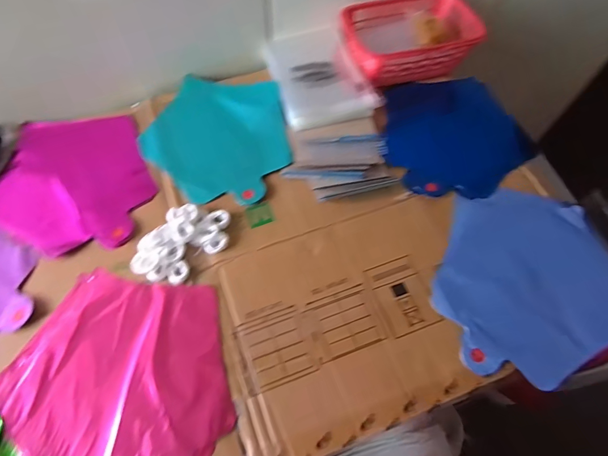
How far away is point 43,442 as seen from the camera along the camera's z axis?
39.0 centimetres

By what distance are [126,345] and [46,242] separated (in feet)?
0.623

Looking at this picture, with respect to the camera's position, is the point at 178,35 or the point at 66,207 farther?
the point at 178,35

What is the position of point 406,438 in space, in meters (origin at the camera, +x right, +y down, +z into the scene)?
(0.139, 0.288, 0.529)

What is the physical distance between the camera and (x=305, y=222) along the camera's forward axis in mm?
524

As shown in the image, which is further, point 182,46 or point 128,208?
point 182,46

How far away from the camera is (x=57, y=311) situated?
1.489ft

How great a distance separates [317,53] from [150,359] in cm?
55.7

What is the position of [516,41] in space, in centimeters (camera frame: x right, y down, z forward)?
(59.1, -52.2, 109.3)

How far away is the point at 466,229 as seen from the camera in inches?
20.77

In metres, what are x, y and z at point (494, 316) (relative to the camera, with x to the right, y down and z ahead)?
(0.234, 0.110, 0.483)

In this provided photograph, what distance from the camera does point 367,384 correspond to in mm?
443

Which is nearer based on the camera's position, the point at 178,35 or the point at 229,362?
the point at 229,362

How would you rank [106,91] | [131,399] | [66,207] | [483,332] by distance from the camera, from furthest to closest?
[106,91]
[66,207]
[483,332]
[131,399]

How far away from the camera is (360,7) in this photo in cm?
64.3

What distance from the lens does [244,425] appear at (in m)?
0.413

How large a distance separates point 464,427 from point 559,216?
2.800 ft

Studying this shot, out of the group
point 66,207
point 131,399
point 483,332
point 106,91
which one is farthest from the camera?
point 106,91

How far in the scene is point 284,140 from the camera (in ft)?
1.892

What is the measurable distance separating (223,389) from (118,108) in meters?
0.484

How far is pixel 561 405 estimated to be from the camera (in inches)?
36.29

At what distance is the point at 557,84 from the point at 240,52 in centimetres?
93.4

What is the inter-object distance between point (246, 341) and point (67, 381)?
0.666 feet
